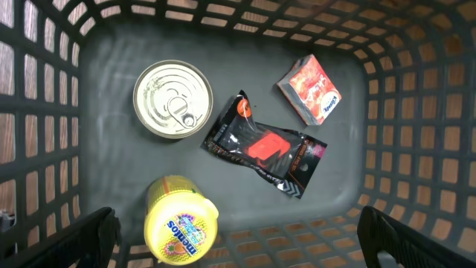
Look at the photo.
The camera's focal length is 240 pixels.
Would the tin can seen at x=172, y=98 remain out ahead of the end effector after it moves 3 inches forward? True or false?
true
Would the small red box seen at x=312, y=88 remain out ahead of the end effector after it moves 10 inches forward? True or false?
false
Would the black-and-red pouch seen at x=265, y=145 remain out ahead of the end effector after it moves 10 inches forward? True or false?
false
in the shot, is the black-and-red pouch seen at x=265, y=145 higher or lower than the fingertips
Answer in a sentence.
The black-and-red pouch seen at x=265, y=145 is higher in the shot.
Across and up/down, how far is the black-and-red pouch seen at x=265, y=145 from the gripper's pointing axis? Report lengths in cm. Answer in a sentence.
The in-plane displacement from the gripper axis to the black-and-red pouch seen at x=265, y=145 amounts to 3.2 centimetres right and 6.4 centimetres down.
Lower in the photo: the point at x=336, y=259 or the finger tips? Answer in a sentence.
The point at x=336, y=259 is lower in the photo.
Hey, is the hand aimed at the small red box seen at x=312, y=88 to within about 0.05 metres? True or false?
false
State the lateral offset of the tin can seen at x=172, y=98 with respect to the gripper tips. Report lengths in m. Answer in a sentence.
Measured sideways from the fingers, the position of the tin can seen at x=172, y=98 is 0.063 metres left.
